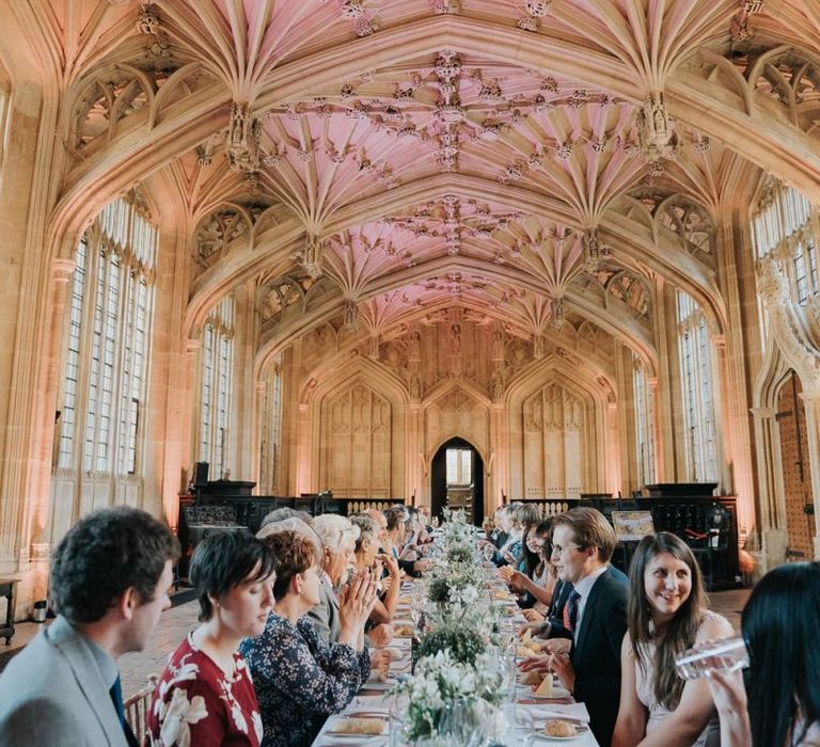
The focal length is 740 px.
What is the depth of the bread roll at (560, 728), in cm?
253.9
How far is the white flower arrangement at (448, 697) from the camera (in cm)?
183.3
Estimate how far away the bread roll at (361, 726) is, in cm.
259.6
